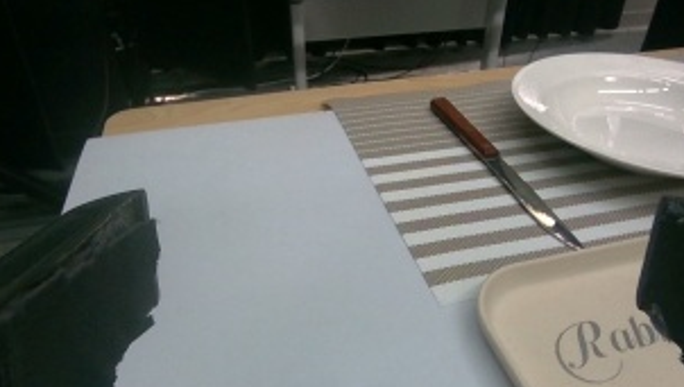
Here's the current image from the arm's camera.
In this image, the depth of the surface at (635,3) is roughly 102.3 in.
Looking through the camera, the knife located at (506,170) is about 13.8 in away.
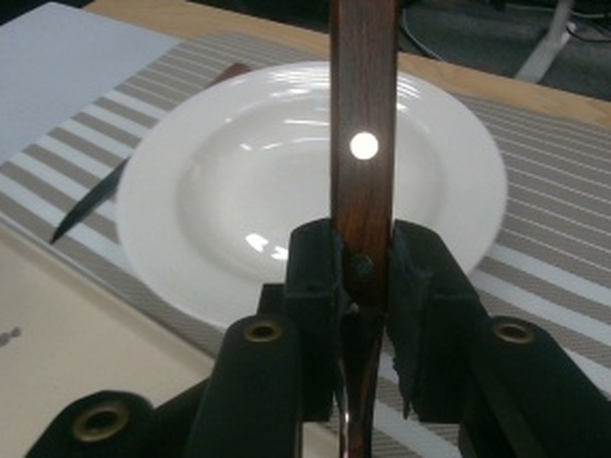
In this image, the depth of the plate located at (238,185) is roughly 11.5 in.
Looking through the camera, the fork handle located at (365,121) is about 3.5 in away.
